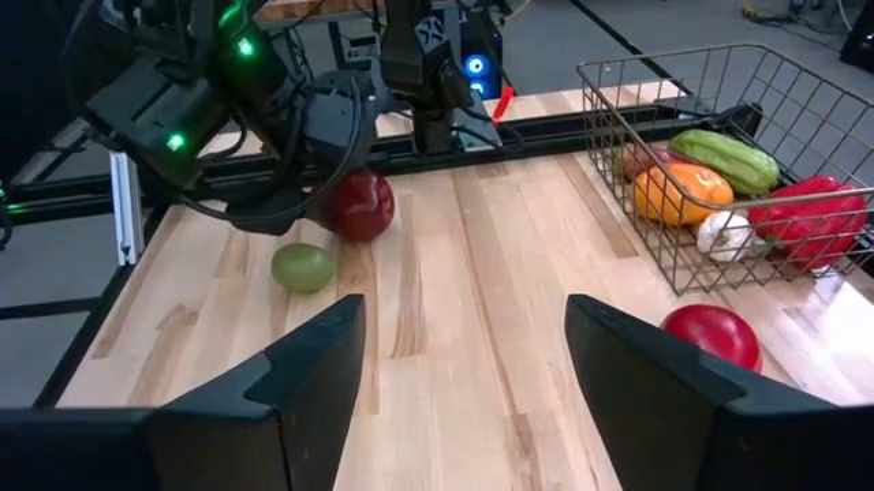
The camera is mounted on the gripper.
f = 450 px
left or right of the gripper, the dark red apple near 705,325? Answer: right
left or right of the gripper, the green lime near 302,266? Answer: left
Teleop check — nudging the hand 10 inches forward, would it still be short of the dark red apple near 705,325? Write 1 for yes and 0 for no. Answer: 0
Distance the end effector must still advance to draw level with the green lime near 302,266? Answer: 28.7 centimetres
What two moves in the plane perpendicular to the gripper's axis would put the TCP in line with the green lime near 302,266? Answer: left 13.5 centimetres; down 11.3 centimetres
